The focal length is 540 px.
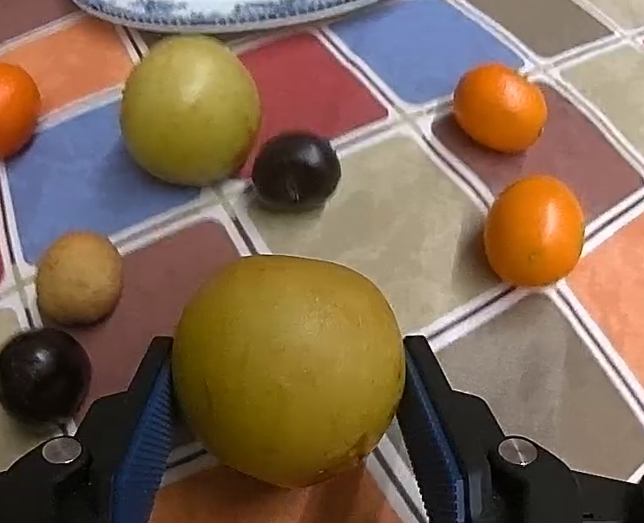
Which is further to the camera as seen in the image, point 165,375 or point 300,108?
point 300,108

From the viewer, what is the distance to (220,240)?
6.66 inches

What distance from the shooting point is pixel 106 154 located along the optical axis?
0.615 feet

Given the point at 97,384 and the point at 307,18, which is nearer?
the point at 97,384

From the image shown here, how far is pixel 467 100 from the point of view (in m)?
0.177

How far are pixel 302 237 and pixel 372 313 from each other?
74 mm

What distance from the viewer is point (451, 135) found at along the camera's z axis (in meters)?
0.192

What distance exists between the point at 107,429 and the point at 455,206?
0.133m

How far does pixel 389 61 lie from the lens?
213 millimetres

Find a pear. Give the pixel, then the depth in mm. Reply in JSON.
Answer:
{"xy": [287, 368], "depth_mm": 91}

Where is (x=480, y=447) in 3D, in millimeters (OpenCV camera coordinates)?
(26, 30, 80)

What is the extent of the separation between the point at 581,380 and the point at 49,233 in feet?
0.591

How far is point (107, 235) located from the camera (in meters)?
0.170

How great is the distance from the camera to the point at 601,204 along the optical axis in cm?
17.8

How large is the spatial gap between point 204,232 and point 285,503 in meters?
0.089

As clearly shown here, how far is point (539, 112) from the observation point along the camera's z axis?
0.561 feet

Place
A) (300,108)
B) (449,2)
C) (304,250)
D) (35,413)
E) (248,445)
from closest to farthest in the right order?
(248,445), (35,413), (304,250), (300,108), (449,2)

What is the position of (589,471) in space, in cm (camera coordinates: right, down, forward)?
(7.7, 6.2, 13.2)
